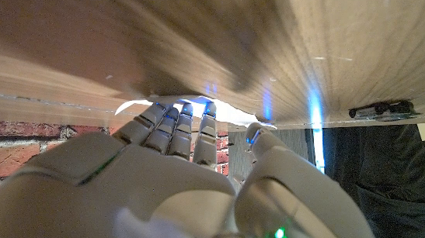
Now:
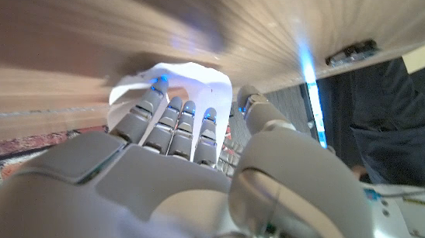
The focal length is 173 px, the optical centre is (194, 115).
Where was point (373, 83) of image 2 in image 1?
[383, 144]
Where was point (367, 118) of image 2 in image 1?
[375, 180]
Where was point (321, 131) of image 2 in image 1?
hidden
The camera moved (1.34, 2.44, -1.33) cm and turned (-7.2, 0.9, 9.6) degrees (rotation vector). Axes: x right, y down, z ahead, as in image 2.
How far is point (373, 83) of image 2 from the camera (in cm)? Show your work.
Match in image 1: (383, 144)
Lens distortion: small
Corrected for the turn = (383, 144) rotated by (7.2, -0.9, -9.6) degrees = (377, 91)
Parallax in y = 91 − 83 = 8 px, too small to triangulate
Depth by eye ≈ 100.5 cm
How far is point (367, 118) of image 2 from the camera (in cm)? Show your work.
Match in image 1: (375, 180)
Lens distortion: small, but non-square pixels can throw off triangulation
Depth by eye ≈ 105.7 cm
